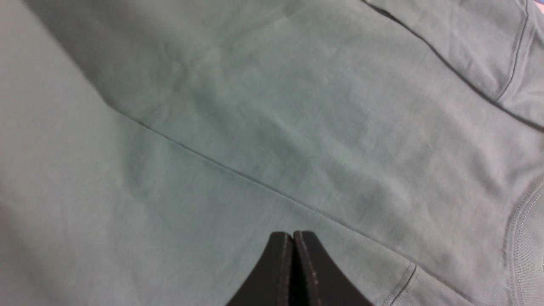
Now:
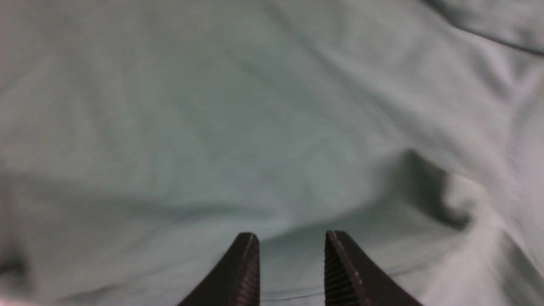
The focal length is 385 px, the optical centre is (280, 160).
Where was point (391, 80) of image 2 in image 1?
[399, 176]
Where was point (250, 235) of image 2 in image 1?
on the gripper
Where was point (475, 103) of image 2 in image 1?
[474, 203]
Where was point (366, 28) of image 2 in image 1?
[379, 132]
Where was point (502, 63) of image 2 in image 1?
[496, 170]
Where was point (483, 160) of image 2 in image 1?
[482, 254]
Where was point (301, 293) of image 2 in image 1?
out of view
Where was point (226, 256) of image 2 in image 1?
on the gripper
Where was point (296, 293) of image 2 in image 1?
out of view
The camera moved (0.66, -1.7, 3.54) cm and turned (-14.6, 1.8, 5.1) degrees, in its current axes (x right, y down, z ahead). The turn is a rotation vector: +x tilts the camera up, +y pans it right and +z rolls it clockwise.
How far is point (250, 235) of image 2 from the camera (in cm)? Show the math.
Match in image 1: it moves with the camera, so can't triangulate
Depth: about 11.1 cm
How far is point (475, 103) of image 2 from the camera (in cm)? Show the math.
Match in image 1: (474, 203)
Lens distortion: small
Corrected for the turn = (474, 203) rotated by (14.6, -1.8, -5.1) degrees = (459, 88)
Disparity in x = 459 - 475 = -16 px
Pixels from centre = 459 - 280 = 179 px
Depth = (focal length * move right - pixels from centre * move ahead) / disparity = (385 * 0.66 - 179 * 3.54) / (-16) = (254.1 - 633.66) / (-16) = -379.56 / (-16) = 23.7 cm
